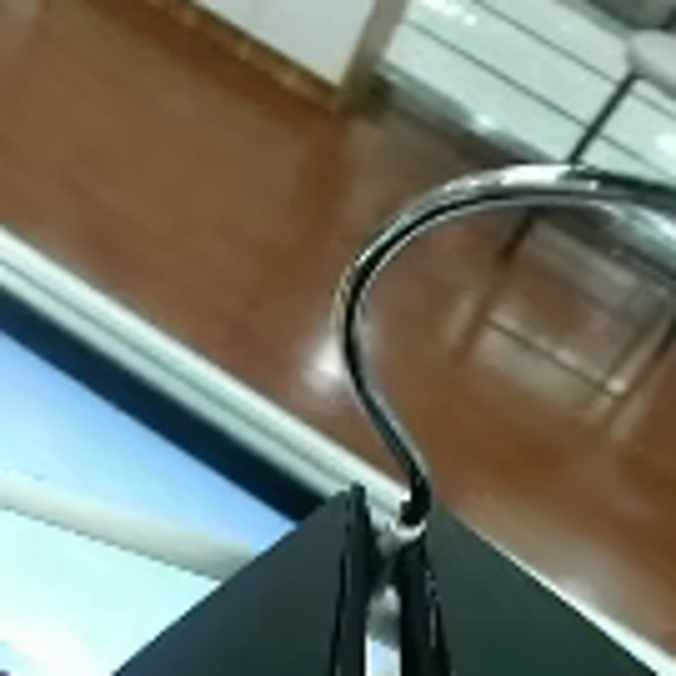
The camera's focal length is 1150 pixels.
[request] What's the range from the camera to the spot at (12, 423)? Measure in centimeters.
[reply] 83.3 centimeters.
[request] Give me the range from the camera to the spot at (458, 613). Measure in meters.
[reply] 0.130 meters.
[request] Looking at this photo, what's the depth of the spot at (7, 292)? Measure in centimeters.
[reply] 89.7 centimeters.
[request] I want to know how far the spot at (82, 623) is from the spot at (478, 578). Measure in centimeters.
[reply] 64.2 centimeters.
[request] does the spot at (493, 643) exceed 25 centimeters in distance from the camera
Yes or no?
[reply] No.
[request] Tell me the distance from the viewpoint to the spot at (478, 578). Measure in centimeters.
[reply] 13.9 centimeters.
